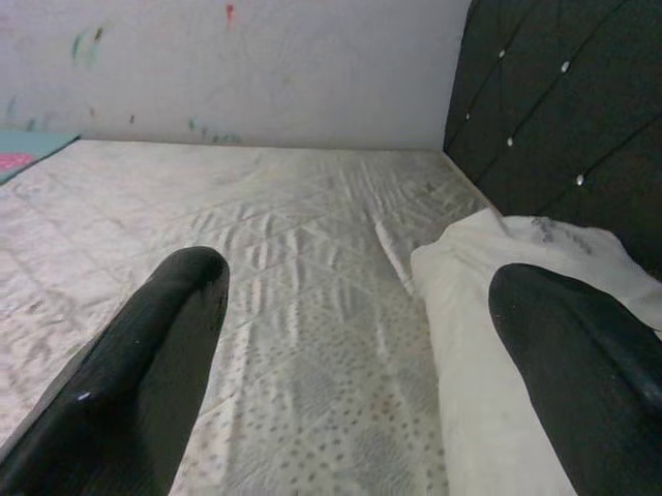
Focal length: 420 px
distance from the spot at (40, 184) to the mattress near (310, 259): 74.8 cm.
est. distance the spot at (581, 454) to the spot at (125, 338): 7.6 cm.
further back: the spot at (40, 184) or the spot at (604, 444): The spot at (40, 184).
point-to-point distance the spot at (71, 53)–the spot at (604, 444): 158.0 cm.
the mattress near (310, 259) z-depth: 83.2 cm.
